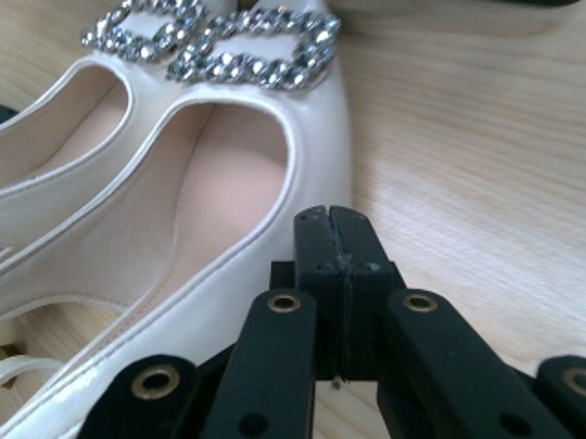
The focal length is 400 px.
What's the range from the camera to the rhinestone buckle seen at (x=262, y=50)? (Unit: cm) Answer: It's roughly 14.9 centimeters from the lens.
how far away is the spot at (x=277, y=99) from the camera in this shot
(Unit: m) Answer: Somewhere near 0.133 meters.
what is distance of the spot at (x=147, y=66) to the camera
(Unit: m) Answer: Close to 0.155 meters.
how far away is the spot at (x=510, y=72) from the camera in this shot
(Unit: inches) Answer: It's about 5.5 inches away.
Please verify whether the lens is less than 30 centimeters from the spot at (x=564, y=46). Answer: yes
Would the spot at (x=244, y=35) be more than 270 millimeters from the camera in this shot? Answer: no
